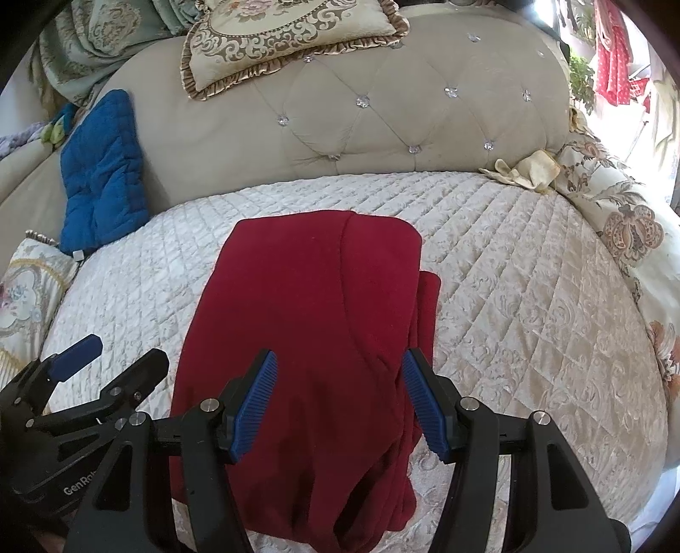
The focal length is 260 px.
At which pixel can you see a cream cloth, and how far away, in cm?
(527,169), 37.5 cm

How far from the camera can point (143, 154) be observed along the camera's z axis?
505 millimetres

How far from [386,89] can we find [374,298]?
1.343 ft

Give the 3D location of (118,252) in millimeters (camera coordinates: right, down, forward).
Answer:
(-551, -80, 471)

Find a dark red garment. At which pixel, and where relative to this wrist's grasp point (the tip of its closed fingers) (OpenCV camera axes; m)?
(314, 323), offset (-0.017, -0.013, 0.030)

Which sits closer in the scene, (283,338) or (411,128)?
(283,338)

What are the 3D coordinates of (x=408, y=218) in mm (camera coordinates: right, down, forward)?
(91, -90, 336)

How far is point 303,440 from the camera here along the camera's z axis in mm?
119

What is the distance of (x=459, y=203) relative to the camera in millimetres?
346

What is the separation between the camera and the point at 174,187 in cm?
57.8

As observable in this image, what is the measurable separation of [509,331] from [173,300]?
399 millimetres

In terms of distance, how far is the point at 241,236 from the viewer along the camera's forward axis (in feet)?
0.804

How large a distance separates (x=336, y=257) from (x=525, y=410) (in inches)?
7.49

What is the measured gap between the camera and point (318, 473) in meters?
0.102

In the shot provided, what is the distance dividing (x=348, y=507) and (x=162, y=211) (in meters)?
0.836

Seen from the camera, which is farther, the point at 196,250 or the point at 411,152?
the point at 411,152

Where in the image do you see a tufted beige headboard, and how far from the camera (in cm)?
(382, 127), 40.8 cm

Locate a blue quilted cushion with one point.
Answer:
[101, 169]

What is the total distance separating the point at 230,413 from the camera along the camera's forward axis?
0.071m

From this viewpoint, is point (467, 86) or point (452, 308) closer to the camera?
point (452, 308)

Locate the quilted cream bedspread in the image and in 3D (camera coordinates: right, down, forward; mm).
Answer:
(531, 297), at (195, 13, 216)

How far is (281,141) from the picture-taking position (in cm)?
45.6
